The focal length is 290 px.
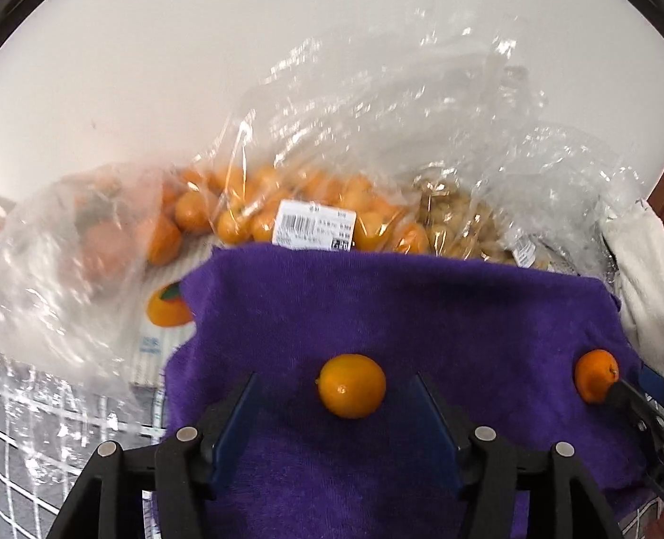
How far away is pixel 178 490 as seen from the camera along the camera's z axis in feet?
0.149

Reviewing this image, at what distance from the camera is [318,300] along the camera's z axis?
174mm

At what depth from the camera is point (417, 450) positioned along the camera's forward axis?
134 mm

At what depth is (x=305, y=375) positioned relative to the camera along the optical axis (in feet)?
0.509

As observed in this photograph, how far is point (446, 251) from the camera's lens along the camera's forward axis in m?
0.219

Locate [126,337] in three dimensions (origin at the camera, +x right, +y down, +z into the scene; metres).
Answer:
(-0.137, 0.041, 0.155)

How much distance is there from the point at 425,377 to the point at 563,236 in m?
0.254

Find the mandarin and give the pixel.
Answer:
(595, 375)

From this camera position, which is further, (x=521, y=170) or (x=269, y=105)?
(x=521, y=170)

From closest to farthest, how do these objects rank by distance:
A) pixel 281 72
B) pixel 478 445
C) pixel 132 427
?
pixel 478 445
pixel 132 427
pixel 281 72

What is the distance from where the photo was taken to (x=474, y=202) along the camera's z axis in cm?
22.1

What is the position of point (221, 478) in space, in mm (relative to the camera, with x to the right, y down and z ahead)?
(-30, 55, 59)

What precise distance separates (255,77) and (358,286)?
19.0 centimetres

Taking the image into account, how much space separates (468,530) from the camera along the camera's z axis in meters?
0.036

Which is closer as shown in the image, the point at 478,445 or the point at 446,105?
the point at 478,445

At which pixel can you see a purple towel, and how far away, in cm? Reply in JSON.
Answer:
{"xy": [436, 314], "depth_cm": 18.8}

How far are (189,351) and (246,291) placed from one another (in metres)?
0.047

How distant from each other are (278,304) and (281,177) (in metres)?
0.102

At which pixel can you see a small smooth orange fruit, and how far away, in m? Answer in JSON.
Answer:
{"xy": [351, 385], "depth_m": 0.131}

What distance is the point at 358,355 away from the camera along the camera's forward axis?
0.142 meters
